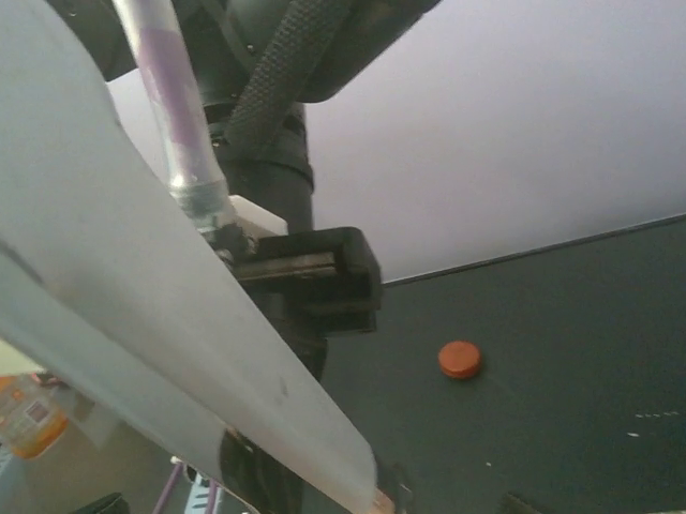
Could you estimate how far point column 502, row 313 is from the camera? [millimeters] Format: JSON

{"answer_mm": 575}

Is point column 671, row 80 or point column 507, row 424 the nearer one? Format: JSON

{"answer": "point column 507, row 424"}

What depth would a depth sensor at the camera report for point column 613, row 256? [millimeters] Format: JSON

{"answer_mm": 595}

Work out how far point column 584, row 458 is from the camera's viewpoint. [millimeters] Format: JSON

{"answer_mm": 410}

